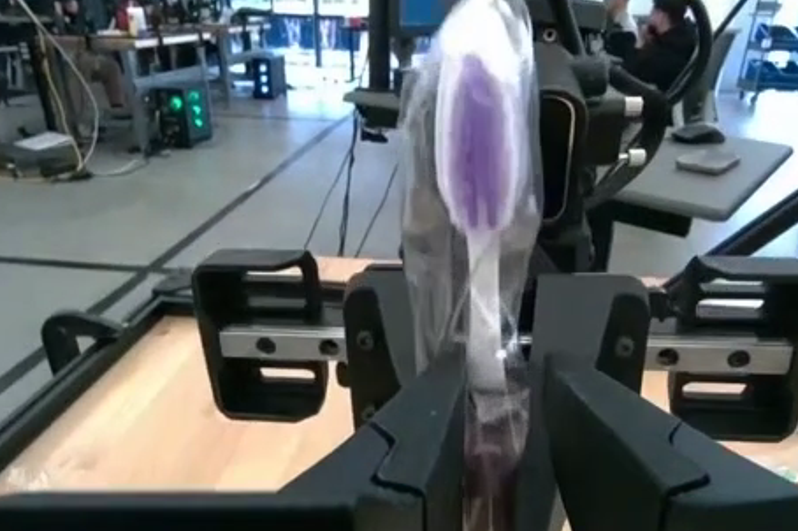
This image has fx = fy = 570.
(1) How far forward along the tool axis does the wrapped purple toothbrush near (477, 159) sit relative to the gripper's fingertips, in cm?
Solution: 1.3
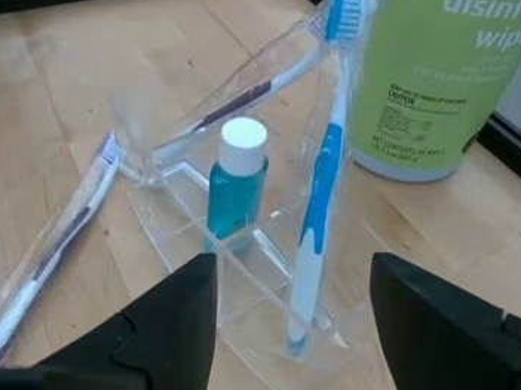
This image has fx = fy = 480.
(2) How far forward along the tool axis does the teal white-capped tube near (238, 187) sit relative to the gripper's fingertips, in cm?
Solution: 14.0
